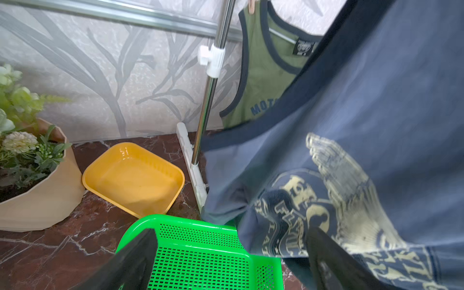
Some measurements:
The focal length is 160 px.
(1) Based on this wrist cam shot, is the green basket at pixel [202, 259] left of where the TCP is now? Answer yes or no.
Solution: Yes.
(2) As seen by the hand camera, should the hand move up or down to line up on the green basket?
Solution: Down.
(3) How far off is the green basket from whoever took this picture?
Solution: 17.4 in.
